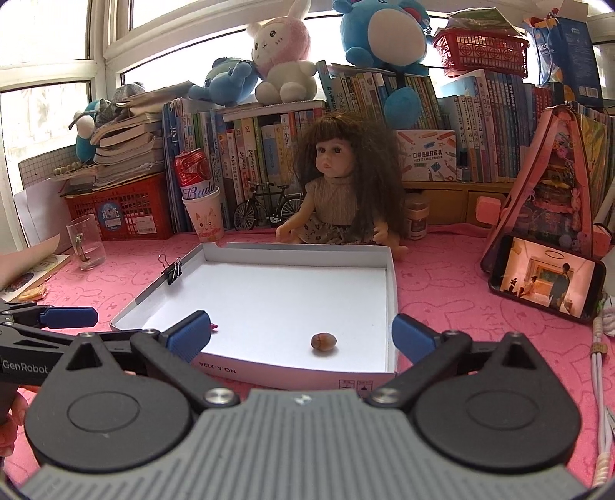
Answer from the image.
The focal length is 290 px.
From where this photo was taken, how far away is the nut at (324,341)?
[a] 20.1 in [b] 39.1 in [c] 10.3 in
c
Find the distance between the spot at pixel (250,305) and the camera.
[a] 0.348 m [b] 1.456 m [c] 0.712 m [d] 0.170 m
a
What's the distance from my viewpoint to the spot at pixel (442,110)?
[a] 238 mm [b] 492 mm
b
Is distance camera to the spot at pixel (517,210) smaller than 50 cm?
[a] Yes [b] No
a
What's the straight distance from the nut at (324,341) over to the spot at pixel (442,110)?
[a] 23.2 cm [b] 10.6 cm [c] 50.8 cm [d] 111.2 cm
c
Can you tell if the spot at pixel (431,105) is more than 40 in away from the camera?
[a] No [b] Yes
a
